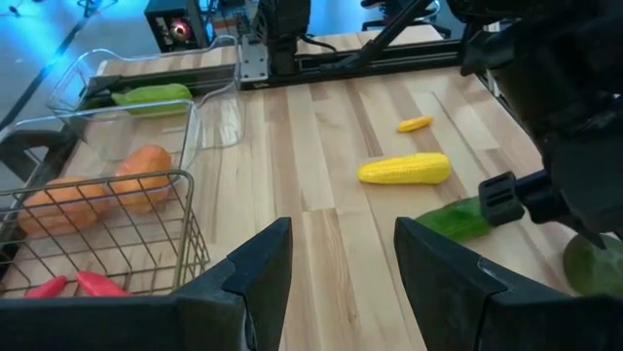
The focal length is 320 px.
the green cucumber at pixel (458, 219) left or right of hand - Right
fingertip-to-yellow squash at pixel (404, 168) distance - 32.5 cm
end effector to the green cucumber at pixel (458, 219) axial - 22.2 cm
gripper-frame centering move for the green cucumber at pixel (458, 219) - Right 15.1 cm, down 11.0 cm
